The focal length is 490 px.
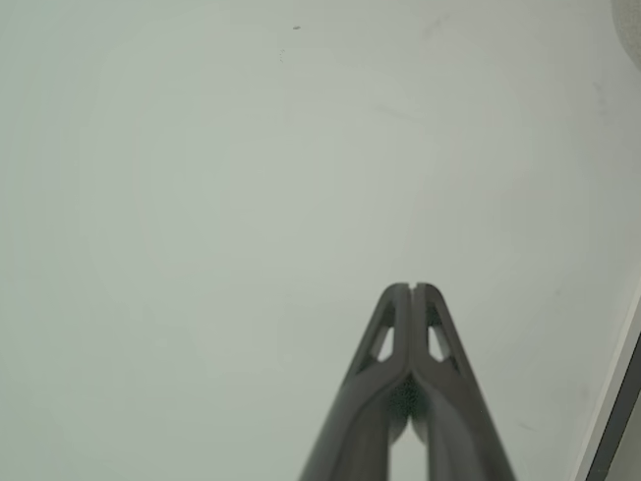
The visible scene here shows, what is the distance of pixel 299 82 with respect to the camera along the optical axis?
23.98 inches

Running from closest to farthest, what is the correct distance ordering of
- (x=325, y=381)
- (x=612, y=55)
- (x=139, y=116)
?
(x=612, y=55) < (x=139, y=116) < (x=325, y=381)

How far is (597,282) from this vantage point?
0.66m

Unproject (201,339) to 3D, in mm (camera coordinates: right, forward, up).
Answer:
(-181, 774, -153)

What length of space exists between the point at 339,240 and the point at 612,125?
399 mm

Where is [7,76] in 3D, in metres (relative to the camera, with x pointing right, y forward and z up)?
(-0.369, 0.650, 0.195)

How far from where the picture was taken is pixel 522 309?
68.9 cm

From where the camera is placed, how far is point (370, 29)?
0.57m

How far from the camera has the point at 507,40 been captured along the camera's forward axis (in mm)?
555

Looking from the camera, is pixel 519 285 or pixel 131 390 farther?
pixel 131 390

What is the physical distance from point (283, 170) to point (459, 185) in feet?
0.77

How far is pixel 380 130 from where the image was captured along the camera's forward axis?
617mm

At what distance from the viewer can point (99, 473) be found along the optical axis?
0.91 meters

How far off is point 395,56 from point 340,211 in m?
0.21

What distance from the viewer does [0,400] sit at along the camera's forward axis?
862 mm

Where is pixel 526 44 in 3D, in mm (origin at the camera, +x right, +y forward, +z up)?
(246, 554, 239)

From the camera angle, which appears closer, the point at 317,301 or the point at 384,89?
the point at 384,89

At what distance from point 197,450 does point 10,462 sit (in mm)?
333

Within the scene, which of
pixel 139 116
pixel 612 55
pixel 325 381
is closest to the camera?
pixel 612 55

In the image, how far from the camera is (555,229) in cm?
63.4

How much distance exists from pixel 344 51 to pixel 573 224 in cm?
38.5

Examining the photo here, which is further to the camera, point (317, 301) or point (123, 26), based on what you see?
point (317, 301)

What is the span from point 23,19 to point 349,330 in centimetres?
55.7
